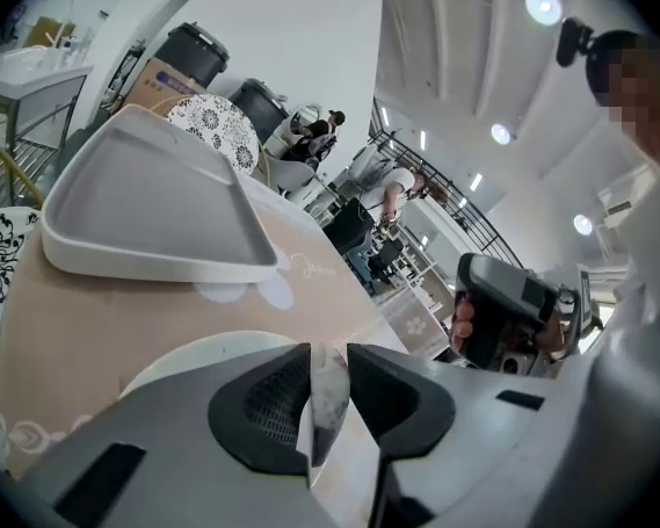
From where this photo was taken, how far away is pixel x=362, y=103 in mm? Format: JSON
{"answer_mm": 2464}
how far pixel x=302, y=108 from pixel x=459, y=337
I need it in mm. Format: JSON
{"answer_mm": 3040}
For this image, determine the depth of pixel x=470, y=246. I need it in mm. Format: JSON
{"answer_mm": 4231}
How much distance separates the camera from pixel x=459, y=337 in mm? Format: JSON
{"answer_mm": 137}
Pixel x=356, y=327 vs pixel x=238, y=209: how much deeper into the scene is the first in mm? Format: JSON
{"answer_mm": 88}
